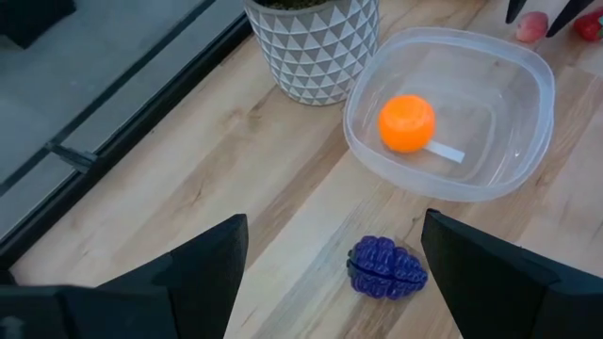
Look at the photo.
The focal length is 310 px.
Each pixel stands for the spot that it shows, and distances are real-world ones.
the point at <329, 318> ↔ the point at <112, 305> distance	252 mm
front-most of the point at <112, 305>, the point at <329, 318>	the point at <112, 305>
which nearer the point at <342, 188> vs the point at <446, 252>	the point at <446, 252>
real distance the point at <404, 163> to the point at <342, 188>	68 mm
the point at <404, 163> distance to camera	309 mm
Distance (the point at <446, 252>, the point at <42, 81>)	2692 mm
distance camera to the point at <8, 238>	345 mm
